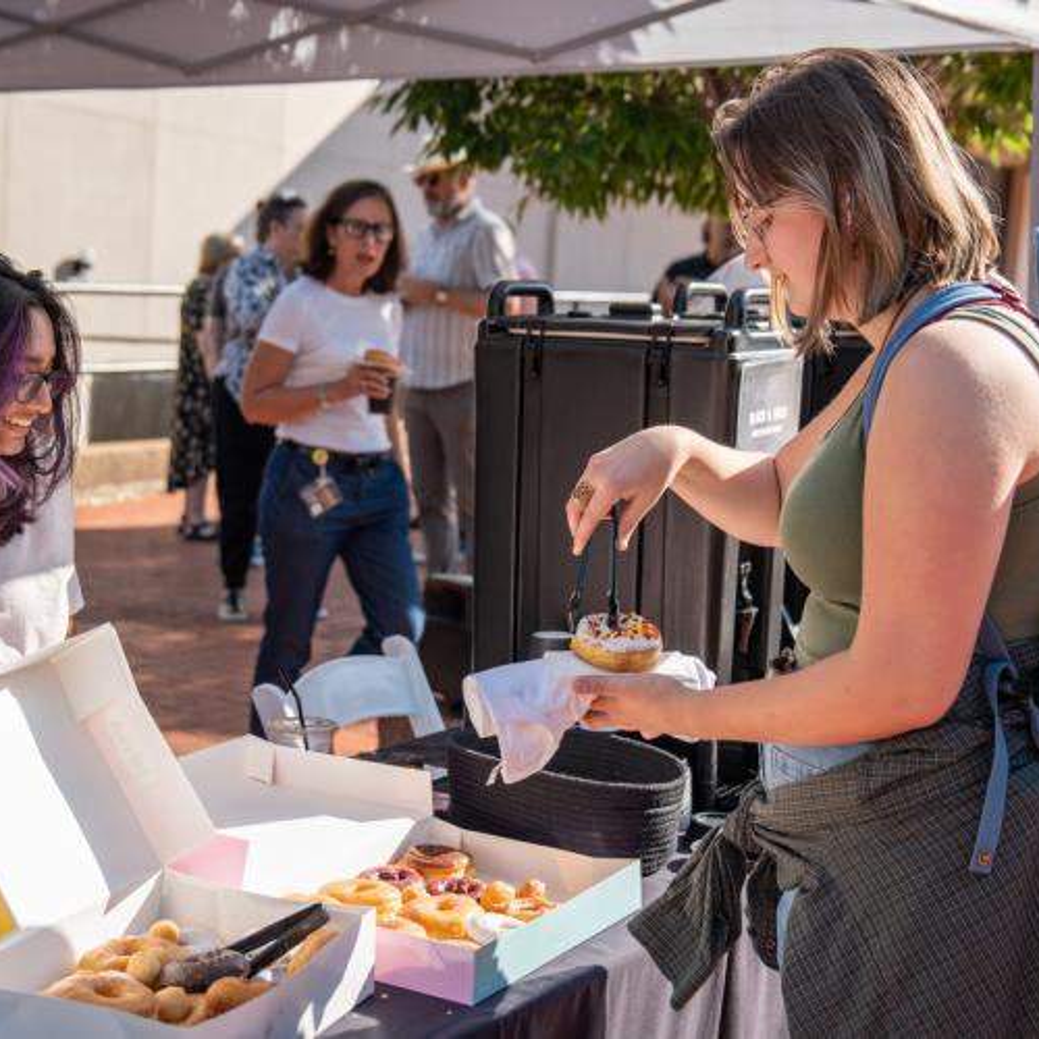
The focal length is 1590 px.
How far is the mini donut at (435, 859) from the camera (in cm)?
213.3
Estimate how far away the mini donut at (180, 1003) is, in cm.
156.7
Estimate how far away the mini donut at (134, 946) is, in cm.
170.9
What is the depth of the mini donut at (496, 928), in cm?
188.3
